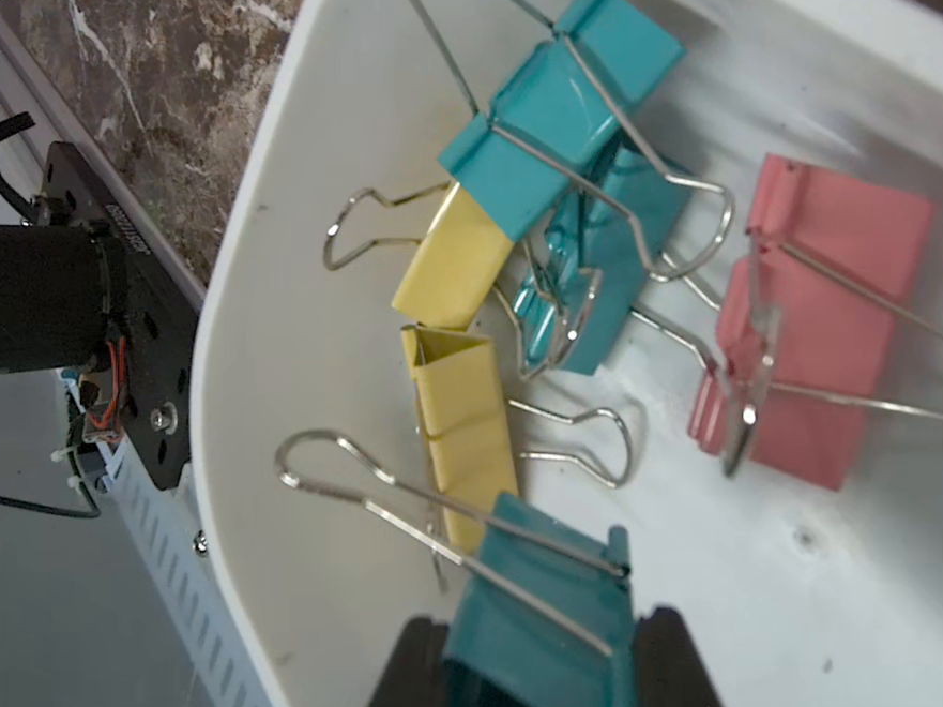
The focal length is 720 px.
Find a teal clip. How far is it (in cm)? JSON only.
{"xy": [542, 694], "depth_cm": 7.6}
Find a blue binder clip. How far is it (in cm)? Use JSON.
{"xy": [527, 146], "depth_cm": 14.9}
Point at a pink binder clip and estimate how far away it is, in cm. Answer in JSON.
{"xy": [812, 306], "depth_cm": 12.3}
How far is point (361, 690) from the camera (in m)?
0.159
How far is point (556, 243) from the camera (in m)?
0.163
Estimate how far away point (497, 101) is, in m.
0.155
